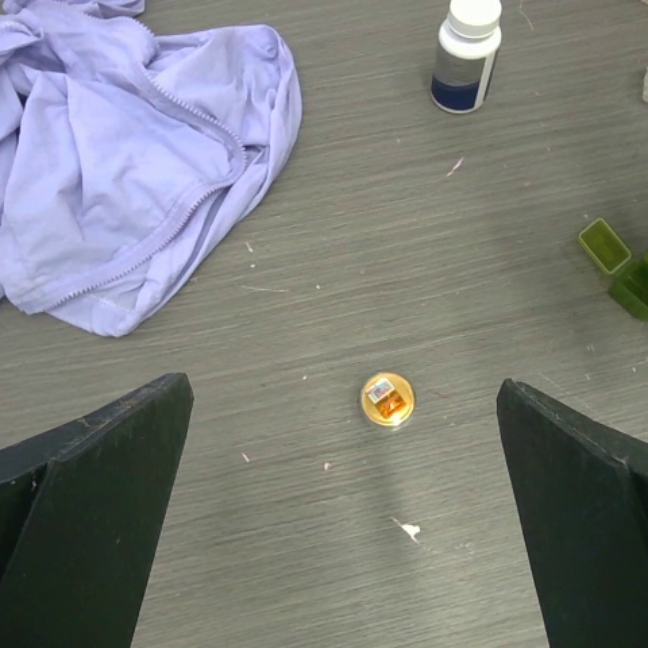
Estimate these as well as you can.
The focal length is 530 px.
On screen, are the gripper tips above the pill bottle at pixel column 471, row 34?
No
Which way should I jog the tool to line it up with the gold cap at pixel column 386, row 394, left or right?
Right
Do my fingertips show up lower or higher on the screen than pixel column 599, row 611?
Higher
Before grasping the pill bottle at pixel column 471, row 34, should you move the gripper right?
Yes
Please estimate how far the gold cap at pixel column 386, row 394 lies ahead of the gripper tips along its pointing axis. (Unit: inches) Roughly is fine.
4 inches
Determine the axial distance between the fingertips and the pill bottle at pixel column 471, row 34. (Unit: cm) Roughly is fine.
34 centimeters
